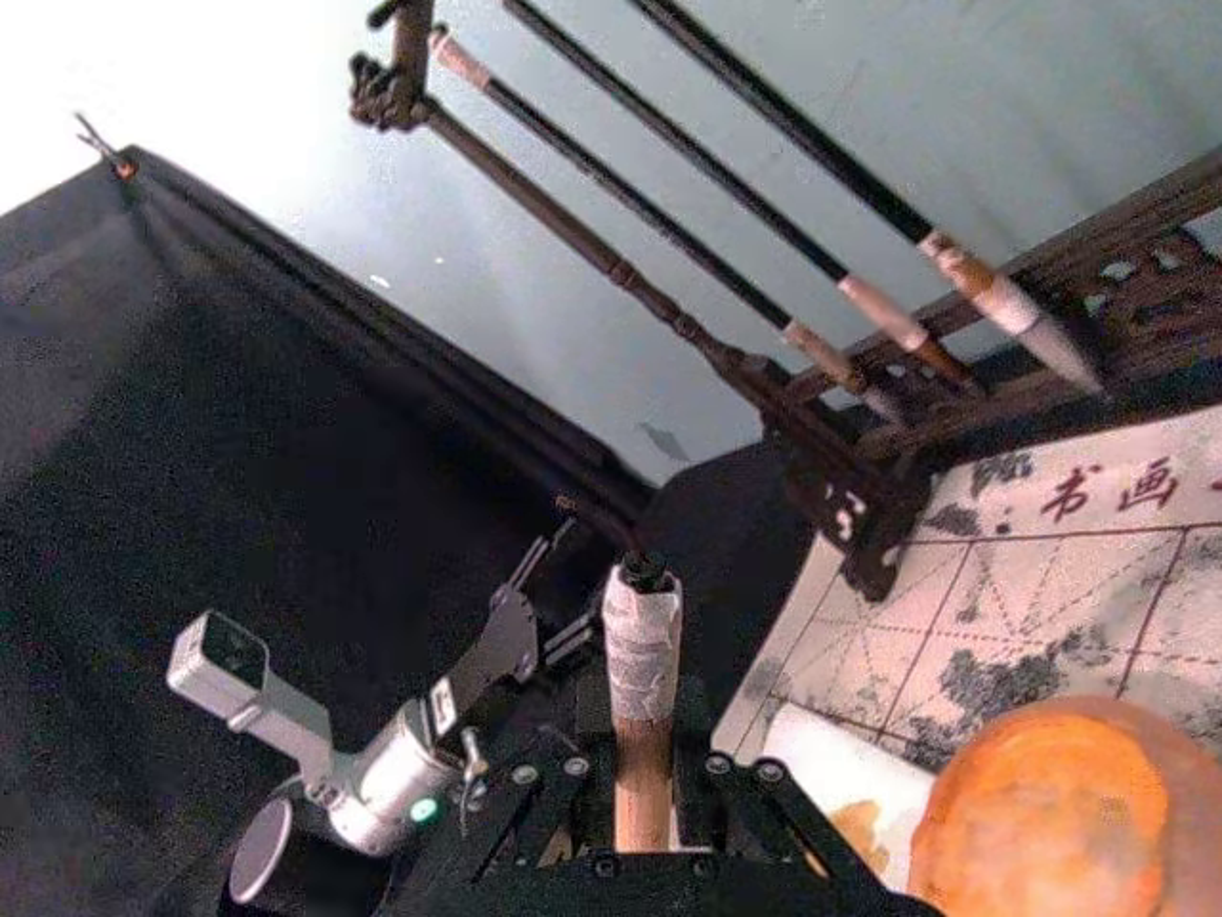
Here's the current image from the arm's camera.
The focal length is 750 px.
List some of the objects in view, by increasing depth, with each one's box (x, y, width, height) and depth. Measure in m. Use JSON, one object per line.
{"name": "calligraphy practice mat", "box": [714, 407, 508, 363], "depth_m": 0.278}
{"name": "black curtain", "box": [0, 151, 651, 766], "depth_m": 0.940}

